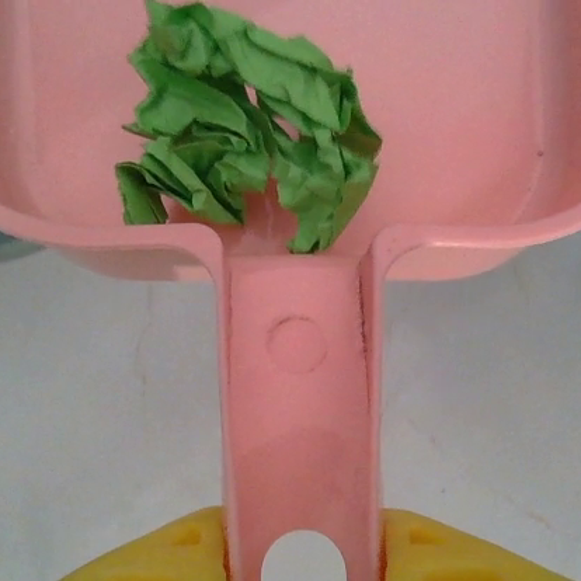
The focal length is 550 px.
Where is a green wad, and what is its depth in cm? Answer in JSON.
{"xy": [251, 134], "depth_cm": 10.1}
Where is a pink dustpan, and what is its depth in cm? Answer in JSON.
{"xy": [525, 141], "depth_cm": 12.5}
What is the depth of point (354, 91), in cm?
9.9
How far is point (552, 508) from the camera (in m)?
0.328
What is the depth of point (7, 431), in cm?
34.7
